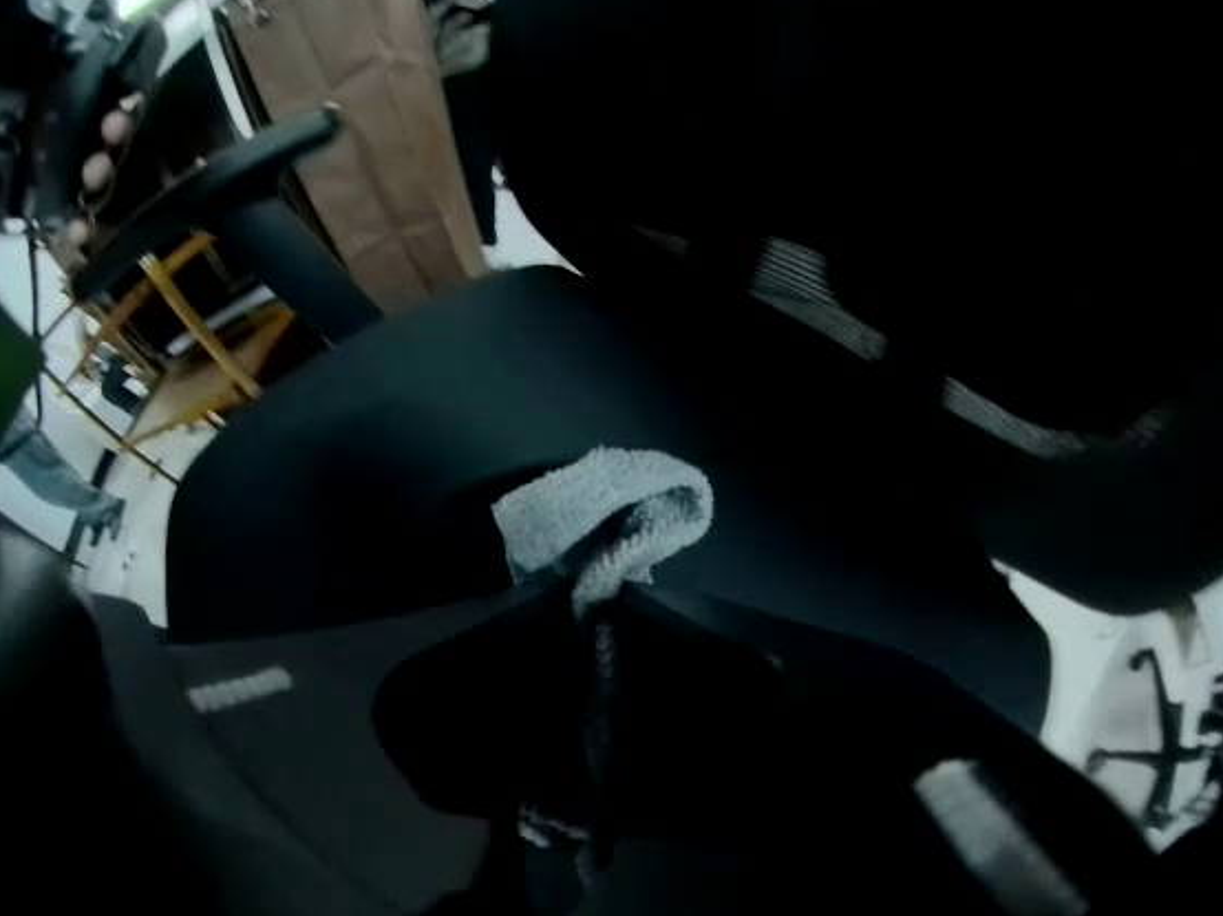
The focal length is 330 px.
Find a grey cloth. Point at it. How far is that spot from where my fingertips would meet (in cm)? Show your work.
Where the fingertips would meet: pixel (577, 572), depth ≈ 10.7 cm
Grey cloth: pixel (647, 517), depth ≈ 10.5 cm
Ahead = object depth - fingertip depth = 10.5 - 10.7 = -0.2 cm
Right of the fingertips ≈ 2.3 cm
Down from the fingertips ≈ -2.0 cm
Straight-line distance = √(ahead² + right² + down²) = √((-0.2)² + 2.3² + (-2.0)²) = 3.1 cm
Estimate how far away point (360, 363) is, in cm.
22.2
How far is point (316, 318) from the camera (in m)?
0.237
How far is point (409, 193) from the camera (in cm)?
54.5
